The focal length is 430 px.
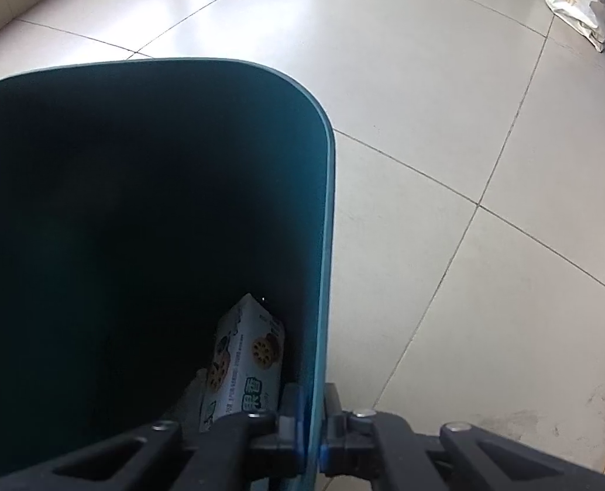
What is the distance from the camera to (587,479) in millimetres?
57

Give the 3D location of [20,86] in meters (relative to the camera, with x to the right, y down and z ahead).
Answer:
(-0.132, -0.080, 0.168)

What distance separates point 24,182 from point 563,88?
0.84m

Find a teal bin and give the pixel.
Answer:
[326, 245]

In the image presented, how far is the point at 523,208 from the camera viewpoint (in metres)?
0.52

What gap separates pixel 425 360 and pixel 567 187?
14.20 inches

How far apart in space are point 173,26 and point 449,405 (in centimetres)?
73.0

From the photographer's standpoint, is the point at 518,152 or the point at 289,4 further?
the point at 289,4

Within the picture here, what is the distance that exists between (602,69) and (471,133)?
1.726ft

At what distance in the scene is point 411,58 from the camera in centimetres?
67.2

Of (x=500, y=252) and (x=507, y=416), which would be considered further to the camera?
(x=500, y=252)

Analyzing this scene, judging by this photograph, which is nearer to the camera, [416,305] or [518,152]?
[416,305]

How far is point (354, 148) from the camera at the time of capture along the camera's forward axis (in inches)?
21.75

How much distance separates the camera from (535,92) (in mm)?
666

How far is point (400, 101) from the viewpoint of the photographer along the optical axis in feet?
2.00

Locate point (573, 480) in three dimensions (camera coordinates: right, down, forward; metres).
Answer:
(0.047, 0.039, 0.057)

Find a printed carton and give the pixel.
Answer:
(246, 361)

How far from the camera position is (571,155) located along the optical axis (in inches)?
23.27

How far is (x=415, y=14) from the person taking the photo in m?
0.76
